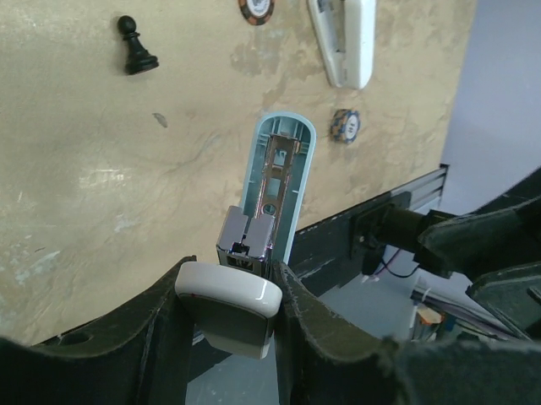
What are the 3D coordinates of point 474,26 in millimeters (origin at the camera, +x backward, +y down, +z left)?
(-705, -335, -388)

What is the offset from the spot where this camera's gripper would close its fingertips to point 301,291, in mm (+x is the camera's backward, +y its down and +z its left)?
(42, 0, -24)

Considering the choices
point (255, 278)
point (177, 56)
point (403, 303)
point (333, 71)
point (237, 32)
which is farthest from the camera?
point (403, 303)

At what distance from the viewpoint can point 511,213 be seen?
0.805 feet

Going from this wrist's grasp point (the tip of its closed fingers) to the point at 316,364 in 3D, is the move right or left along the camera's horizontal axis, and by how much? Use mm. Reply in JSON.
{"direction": "right", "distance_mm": 22}

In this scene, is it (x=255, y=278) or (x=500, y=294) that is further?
(x=500, y=294)

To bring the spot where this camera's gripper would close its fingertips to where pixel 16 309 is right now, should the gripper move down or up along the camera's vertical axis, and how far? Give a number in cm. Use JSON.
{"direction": "down", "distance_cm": 4.1}

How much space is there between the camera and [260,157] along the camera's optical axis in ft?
0.553

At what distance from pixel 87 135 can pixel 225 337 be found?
164 millimetres

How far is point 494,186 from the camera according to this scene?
755mm

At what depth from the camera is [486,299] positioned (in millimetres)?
198

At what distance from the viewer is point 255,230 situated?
107mm

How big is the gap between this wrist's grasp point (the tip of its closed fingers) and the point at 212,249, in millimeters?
191

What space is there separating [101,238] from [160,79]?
0.117m

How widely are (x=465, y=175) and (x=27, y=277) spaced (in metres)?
0.808

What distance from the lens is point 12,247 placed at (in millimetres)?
205

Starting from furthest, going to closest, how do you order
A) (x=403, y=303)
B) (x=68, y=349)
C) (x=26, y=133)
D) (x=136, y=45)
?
(x=403, y=303) > (x=136, y=45) > (x=26, y=133) > (x=68, y=349)

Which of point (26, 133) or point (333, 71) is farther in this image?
point (333, 71)

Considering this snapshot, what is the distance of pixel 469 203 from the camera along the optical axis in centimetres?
79.4

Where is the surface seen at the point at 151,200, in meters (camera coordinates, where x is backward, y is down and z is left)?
(-0.269, -0.002, 0.089)

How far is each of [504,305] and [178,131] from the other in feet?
0.779

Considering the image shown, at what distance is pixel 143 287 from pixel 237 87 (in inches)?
7.10

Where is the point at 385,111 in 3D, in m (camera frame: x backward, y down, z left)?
(-0.519, -0.128, -0.161)

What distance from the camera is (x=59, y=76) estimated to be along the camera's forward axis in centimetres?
20.0

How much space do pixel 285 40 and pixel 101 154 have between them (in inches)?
7.70

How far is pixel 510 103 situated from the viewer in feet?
2.309

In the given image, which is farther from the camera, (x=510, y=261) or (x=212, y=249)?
(x=212, y=249)
